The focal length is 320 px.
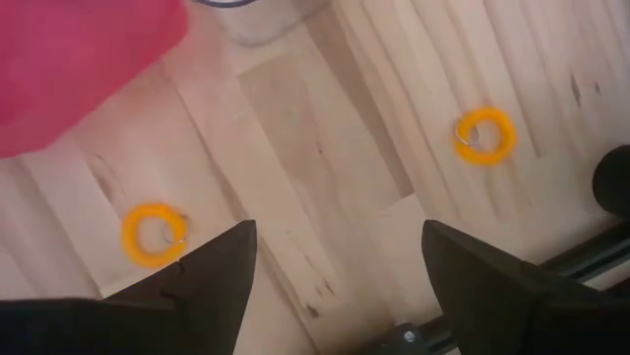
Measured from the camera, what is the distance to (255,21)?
251 millimetres

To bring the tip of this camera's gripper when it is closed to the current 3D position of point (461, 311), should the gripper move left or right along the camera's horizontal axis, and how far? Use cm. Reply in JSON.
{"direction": "right", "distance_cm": 2.9}

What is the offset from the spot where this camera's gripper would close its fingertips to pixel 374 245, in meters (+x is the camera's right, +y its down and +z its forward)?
(0.044, 0.038, 0.171)

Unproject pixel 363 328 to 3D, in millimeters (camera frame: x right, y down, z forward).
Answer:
(47, 134, 288)

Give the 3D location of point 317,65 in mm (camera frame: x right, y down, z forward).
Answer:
(5, -93, 259)

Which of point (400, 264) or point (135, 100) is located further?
point (400, 264)

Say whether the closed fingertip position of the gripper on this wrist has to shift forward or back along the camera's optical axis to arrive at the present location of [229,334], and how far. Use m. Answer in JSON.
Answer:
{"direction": "back", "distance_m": 0.028}

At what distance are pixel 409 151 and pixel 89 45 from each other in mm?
269

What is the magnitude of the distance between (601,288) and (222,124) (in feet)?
1.20

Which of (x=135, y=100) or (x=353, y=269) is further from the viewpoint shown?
(x=353, y=269)

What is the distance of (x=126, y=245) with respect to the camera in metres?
0.26

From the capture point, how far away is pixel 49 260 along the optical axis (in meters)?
0.26

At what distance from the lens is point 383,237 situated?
280mm

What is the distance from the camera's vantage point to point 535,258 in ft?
0.96

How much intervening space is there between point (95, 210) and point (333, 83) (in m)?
0.22

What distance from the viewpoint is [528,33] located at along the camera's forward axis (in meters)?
0.27

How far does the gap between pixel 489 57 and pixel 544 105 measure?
6.6 cm

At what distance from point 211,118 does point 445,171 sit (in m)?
0.20

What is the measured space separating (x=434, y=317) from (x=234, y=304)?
0.27 meters

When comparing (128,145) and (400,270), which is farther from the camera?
(400,270)

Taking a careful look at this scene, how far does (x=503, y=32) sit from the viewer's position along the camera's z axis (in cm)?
26.7

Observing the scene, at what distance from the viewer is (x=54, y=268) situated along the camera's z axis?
0.860 feet

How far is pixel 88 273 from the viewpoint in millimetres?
264

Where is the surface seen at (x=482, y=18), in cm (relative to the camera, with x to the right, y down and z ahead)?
(14.3, -13.5, 26.4)

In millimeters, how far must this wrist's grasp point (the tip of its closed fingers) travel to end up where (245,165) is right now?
170
